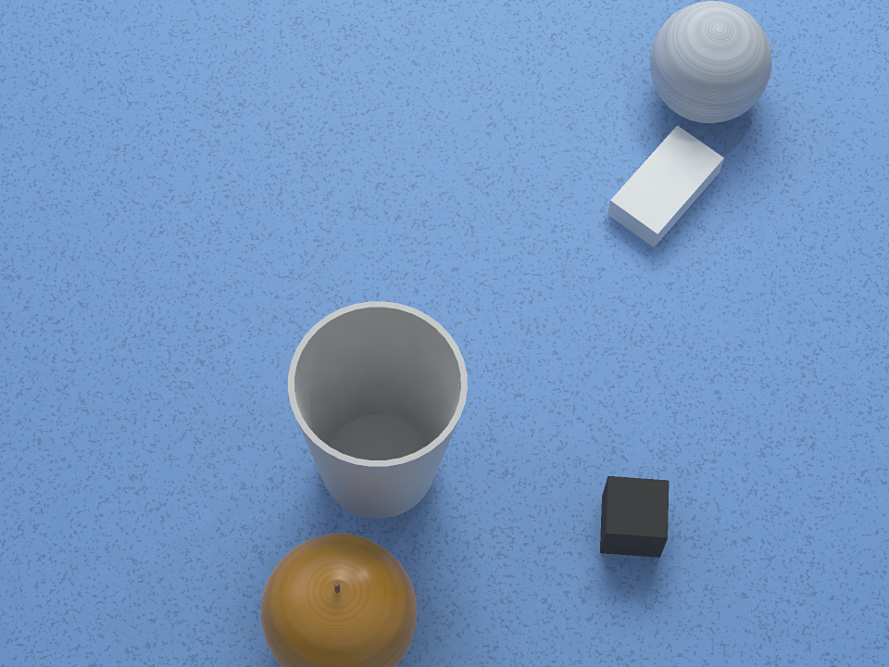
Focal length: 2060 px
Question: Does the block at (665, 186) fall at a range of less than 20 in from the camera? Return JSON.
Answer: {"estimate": false}

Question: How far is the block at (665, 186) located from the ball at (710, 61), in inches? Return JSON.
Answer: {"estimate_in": 2.8}

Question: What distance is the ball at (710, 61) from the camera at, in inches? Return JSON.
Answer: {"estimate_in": 43.3}

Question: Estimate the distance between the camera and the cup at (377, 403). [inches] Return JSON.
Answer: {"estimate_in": 41.9}

